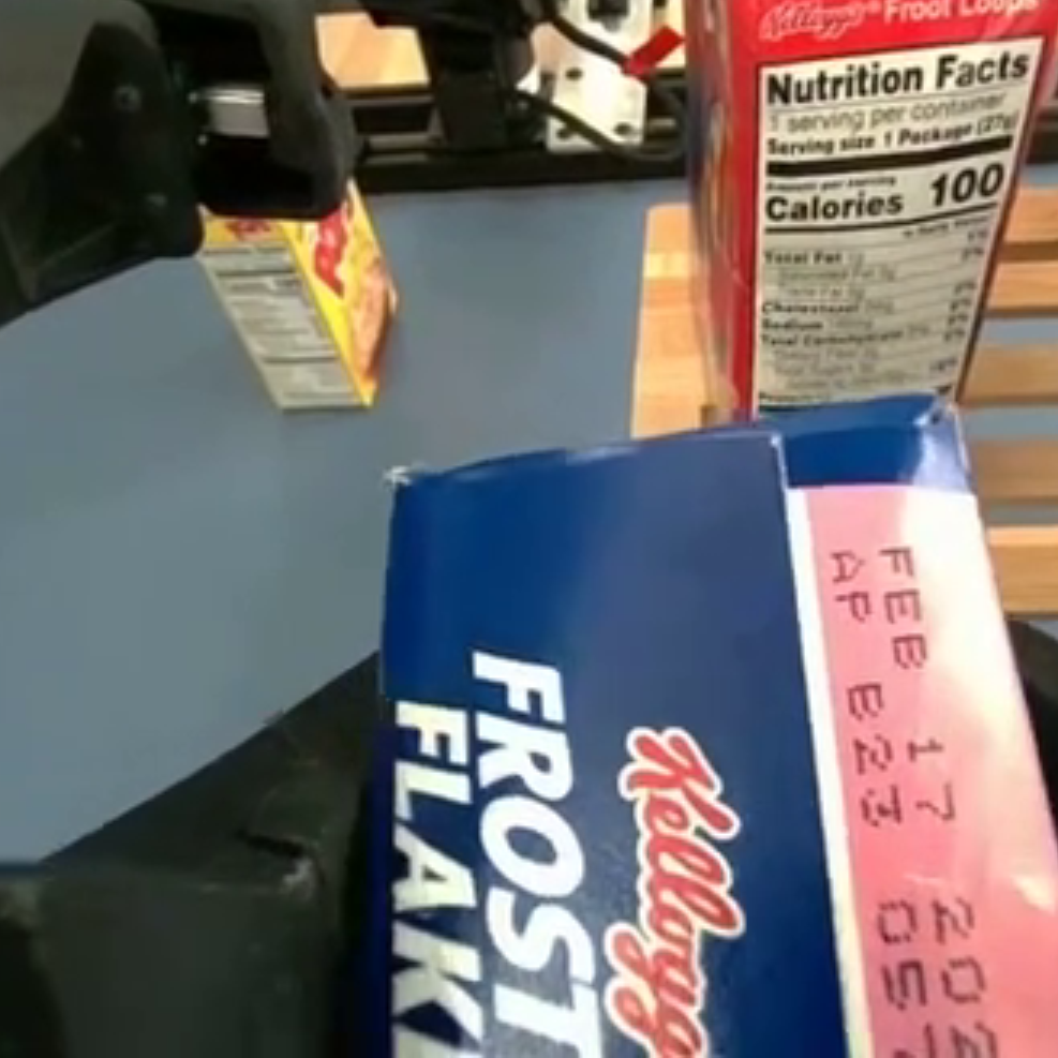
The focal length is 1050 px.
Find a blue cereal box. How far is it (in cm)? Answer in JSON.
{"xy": [718, 844], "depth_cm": 5.8}
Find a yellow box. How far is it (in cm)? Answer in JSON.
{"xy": [297, 271], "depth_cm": 40.8}
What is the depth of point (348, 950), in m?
0.06
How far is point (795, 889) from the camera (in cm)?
5.6
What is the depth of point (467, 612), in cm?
6.8
